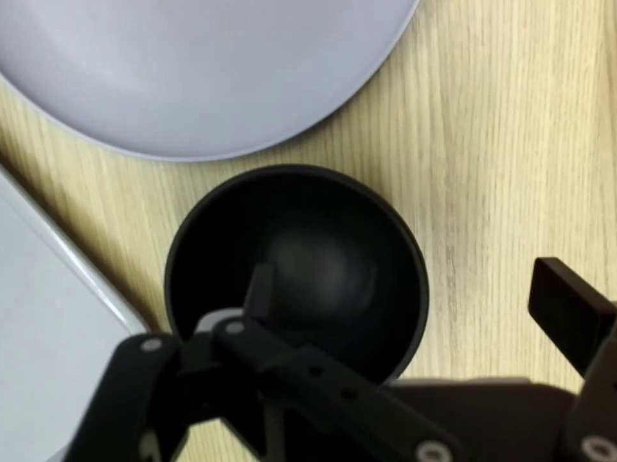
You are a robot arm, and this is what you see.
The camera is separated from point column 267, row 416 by 9.9 centimeters.
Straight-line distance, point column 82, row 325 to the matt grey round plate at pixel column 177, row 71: 16.2 centimeters.
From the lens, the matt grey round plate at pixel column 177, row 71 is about 25.5 centimeters away.
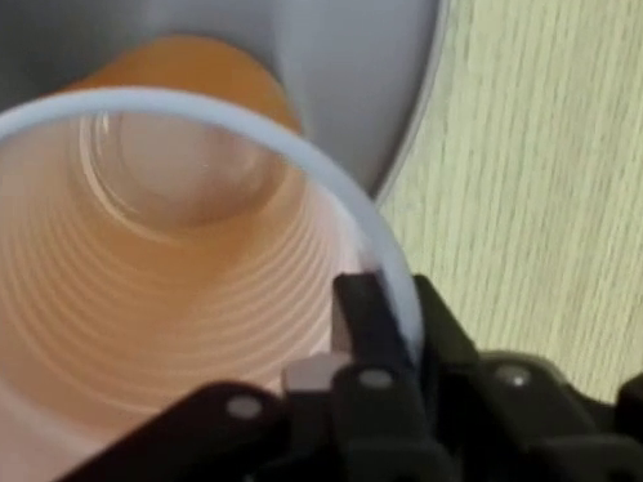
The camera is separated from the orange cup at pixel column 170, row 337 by 20.7 centimeters.
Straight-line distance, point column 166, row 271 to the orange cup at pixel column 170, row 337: 2.6 centimeters.
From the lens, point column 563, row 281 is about 28.6 centimeters away.
